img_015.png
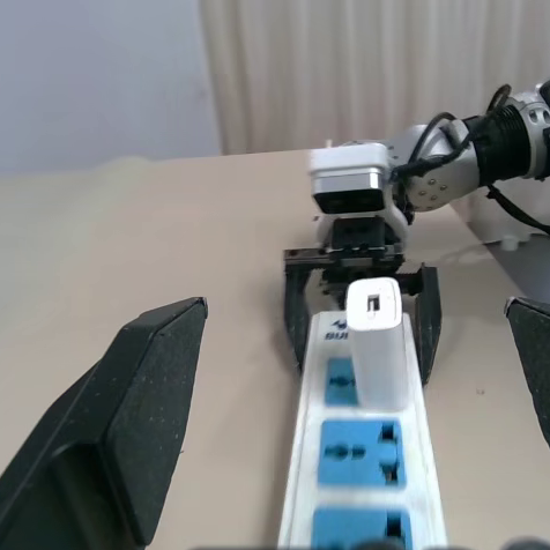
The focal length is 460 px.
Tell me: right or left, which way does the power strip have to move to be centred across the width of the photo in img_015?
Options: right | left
left
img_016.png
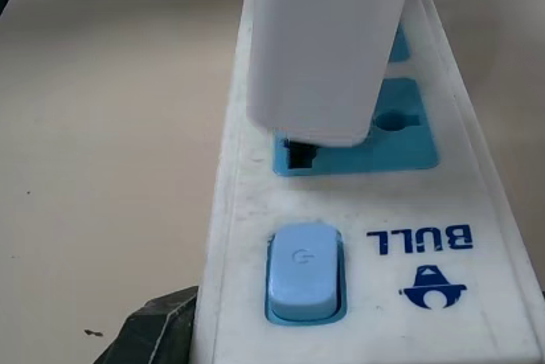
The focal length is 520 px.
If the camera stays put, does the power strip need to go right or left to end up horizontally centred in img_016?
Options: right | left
left
